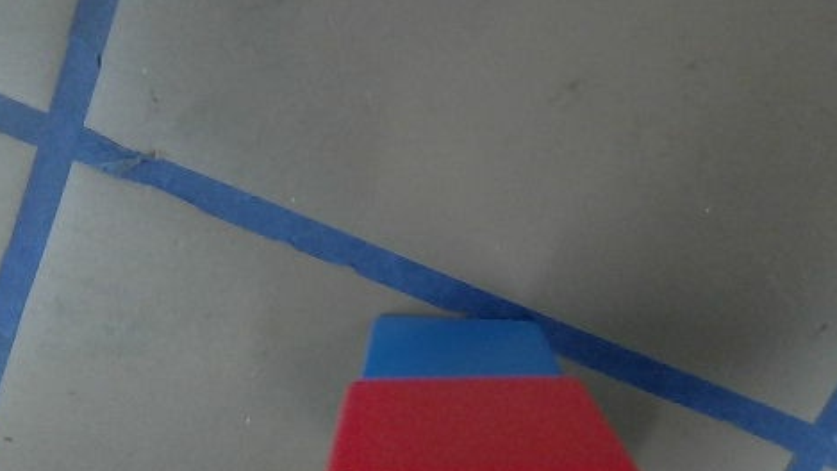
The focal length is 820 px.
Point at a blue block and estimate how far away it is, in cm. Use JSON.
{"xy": [411, 348], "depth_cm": 20.6}
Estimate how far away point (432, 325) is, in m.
0.227
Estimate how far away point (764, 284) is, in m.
0.234
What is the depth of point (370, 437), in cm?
14.2
